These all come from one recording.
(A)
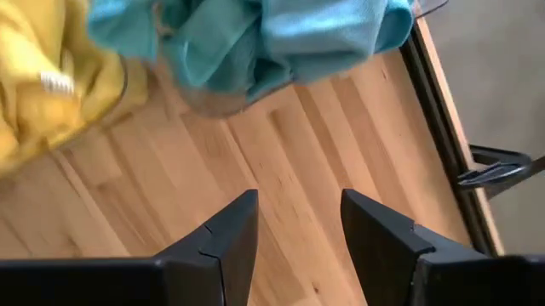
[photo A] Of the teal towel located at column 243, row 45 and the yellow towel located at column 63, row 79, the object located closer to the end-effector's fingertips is the teal towel.
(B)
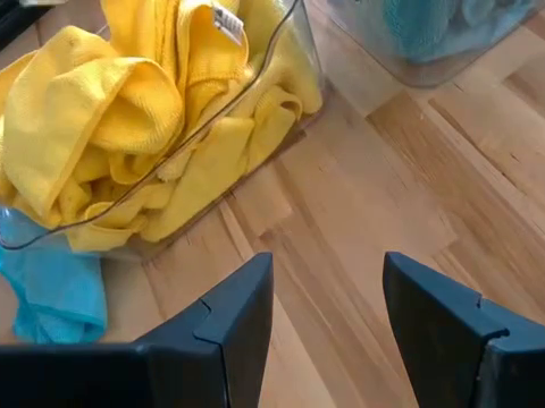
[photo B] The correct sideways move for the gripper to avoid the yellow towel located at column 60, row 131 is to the right.
